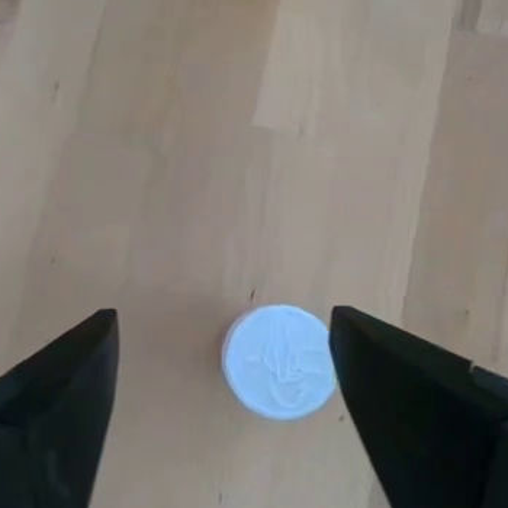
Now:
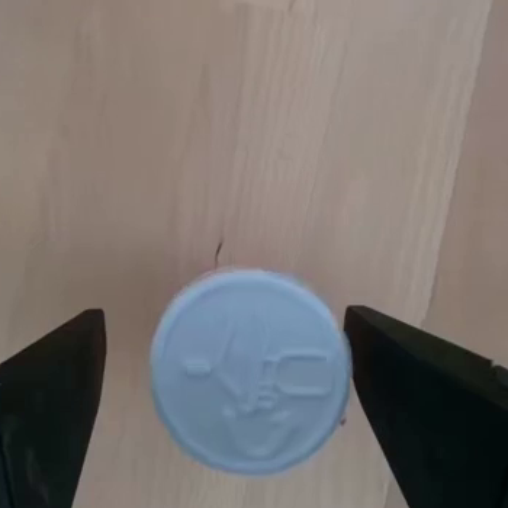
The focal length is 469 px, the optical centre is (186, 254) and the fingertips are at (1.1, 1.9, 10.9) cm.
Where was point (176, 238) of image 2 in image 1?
[221, 288]
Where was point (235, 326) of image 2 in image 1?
[274, 337]
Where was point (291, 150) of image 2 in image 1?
[301, 230]
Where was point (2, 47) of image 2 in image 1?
[102, 151]
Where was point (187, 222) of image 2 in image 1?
[229, 277]
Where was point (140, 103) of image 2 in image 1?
[197, 194]
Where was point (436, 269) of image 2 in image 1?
[401, 311]
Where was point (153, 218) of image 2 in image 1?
[205, 273]
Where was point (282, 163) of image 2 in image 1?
[295, 239]
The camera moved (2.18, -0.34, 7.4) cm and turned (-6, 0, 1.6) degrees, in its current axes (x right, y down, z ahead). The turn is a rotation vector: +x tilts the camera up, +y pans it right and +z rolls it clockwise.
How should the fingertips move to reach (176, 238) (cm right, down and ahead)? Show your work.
In image 1: (221, 288)
Lens distortion: small
Without the rotation = (221, 288) rotated by (6, 0, -1.6) degrees = (221, 238)
Shift in x = 221 − 176 = 45 px
Pixels from centre = 221 − 186 = 35 px
Depth = (focal length × move right − pixels from centre × move ahead) ÷ shift = (469 × 2.18 − 35 × 7.4) ÷ 45 = (1022.42 − 259) ÷ 45 = 763.42 ÷ 45 = 17.0 cm
Right of the camera = (x − centre x) × depth ÷ focal length = (176 − 186) × 17.0 ÷ 469 = -0.4 cm
Down from the camera = (y − centre y) × depth ÷ focal length = (238 − 254) × 17.0 ÷ 469 = -0.6 cm
Offset = (right, down, depth) − fingertips = (-0.4, -0.6, 17.0) − (1.1, 1.9, 10.9) = (-1.5, -2.5, 6.1) cm
Between the fingers? no
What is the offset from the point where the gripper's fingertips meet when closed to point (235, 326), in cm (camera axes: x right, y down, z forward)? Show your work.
In image 1: (274, 337)
Lens distortion: small
Without the rotation = (274, 337) rotated by (6, 0, -1.6) degrees = (274, 285)
Shift in y = 285 − 326 = -41 px
Pixels from centre = 285 − 254 = 31 px
Depth = (focal length × move down − pixels from centre × move ahead) ÷ shift = (469 × (-0.34) − 31 × 7.4) ÷ (-41) = (-159.46 − 229.4) ÷ (-41) = -388.86 ÷ (-41) = 9.5 cm
Right of the camera = (x − centre x) × depth ÷ focal length = (235 − 186) × 9.5 ÷ 469 = 1.0 cm
Down from the camera = (y − centre y) × depth ÷ focal length = (326 − 254) × 9.5 ÷ 469 = 1.5 cm
Offset = (right, down, depth) − fingertips = (1.0, 1.5, 9.5) − (1.1, 1.9, 10.9) = (-0.1, -0.4, -1.4) cm
Between the fingers? yes
